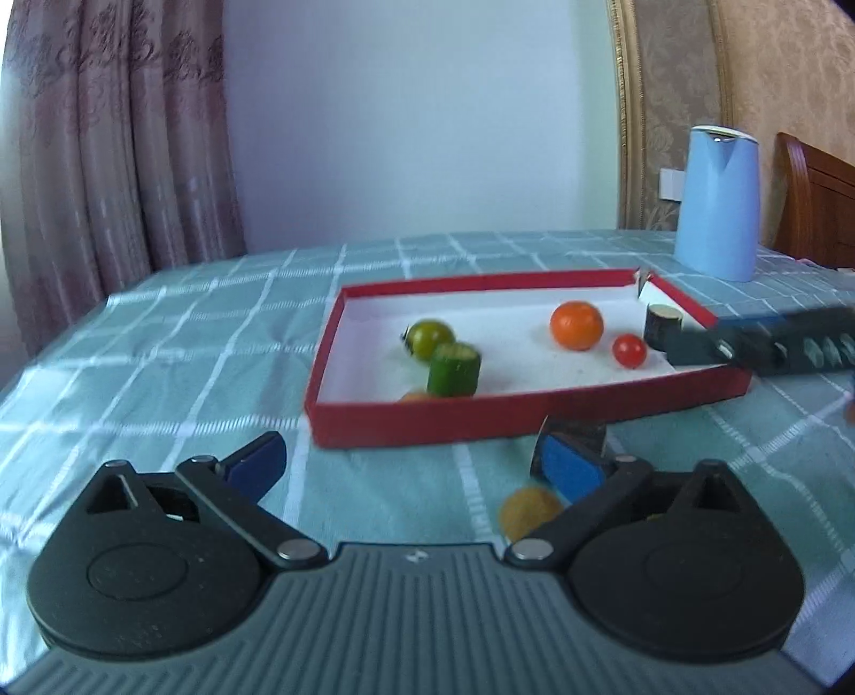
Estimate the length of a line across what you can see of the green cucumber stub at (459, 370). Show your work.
Actual size: about 3.2 cm
Edge pixels: (430, 366), (478, 373)
Size in the image = sqrt((478 - 430)^2 + (373 - 366)^2) = 49 px
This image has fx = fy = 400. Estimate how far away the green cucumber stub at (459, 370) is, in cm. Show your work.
Depth = focal length * actual size / size in the image = 400 * 3.2 / 49 = 26.1 cm
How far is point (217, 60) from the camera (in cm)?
99.1
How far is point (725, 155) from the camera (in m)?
0.40
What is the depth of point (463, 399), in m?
0.21
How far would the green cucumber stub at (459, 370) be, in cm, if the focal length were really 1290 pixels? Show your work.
Depth = focal length * actual size / size in the image = 1290 * 3.2 / 49 = 84.2 cm
